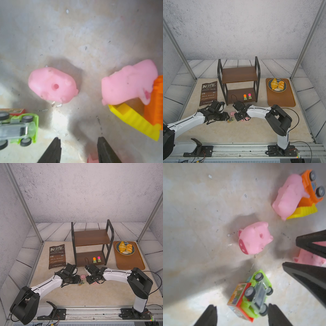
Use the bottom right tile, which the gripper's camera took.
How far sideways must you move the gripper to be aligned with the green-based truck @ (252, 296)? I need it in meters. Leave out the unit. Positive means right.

0.014

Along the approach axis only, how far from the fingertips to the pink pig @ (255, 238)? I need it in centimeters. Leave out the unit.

4.4

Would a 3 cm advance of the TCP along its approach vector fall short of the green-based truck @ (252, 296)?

Nope

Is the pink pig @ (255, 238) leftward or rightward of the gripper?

right

